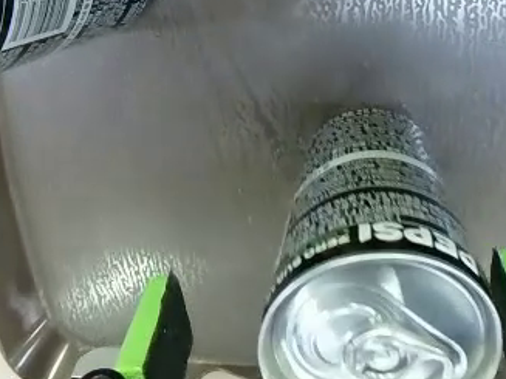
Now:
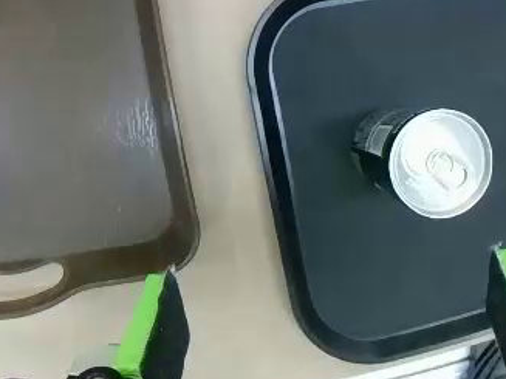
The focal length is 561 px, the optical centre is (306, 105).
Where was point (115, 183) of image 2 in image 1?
hidden
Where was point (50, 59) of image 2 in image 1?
[406, 97]
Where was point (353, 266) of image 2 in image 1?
out of view
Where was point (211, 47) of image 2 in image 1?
out of view
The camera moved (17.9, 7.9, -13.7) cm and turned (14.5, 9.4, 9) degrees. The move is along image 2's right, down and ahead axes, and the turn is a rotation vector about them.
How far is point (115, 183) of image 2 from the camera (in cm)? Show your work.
In image 1: hidden, so can't triangulate
Depth by eye: about 35.6 cm
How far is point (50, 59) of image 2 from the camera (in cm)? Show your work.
In image 1: (406, 97)
Lens distortion: too large to triangulate
Depth by eye: about 35.0 cm
